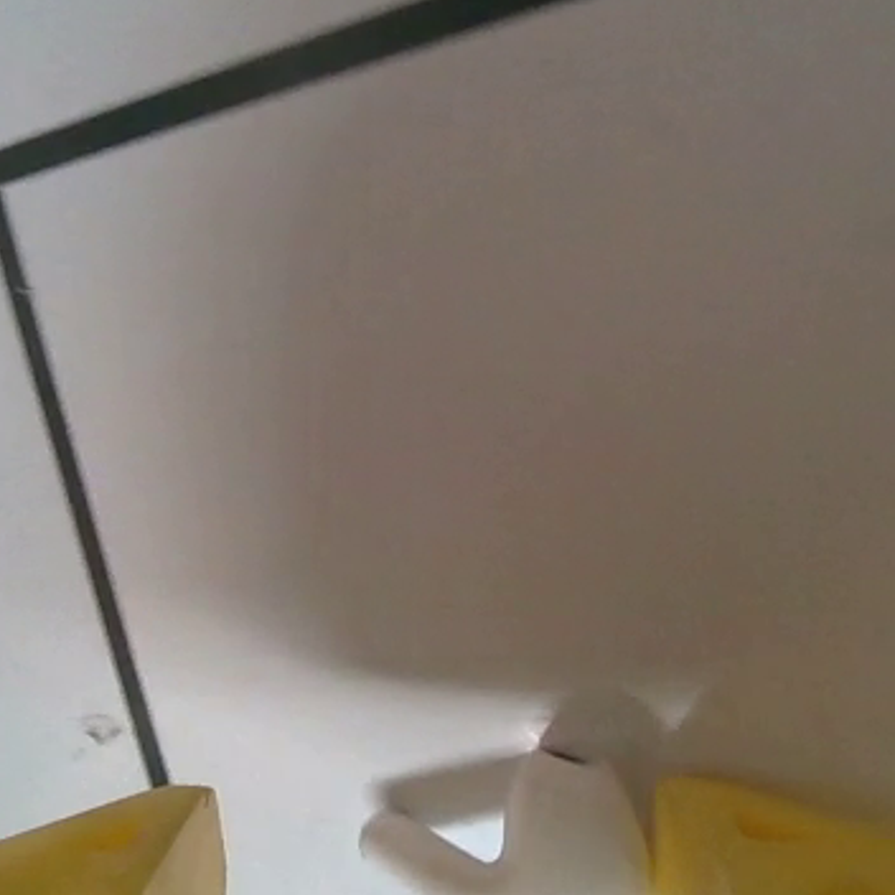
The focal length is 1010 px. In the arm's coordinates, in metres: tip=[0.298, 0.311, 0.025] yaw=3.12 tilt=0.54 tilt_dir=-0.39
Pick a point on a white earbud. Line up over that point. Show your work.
White earbud: at (535, 840)
Where the gripper would land: (488, 770)
Error right in the picture ~ 0.008 m
Error up in the picture ~ -0.002 m
Picture right, in the arm's axes = (cos(yaw), sin(yaw)) = (cos(3.12), sin(3.12)) = (-1.000, 0.022)
Picture up, in the arm's axes = (-sin(yaw), cos(yaw)) = (-0.022, -1.000)
Move = error right * picture right + error up * picture up = 0.008 * (-1.000, 0.022) + (-0.002) * (-0.022, -1.000) = (-0.008, 0.002) m
Target = tip + move = (0.298, 0.311) + (-0.008, 0.002) = (0.290, 0.313) m
Distance to move = sqrt((-0.008)**2 + 0.002**2) = 0.008 m
Already lined up (within 0.02 m)? 0.008 < 0.02, so yes
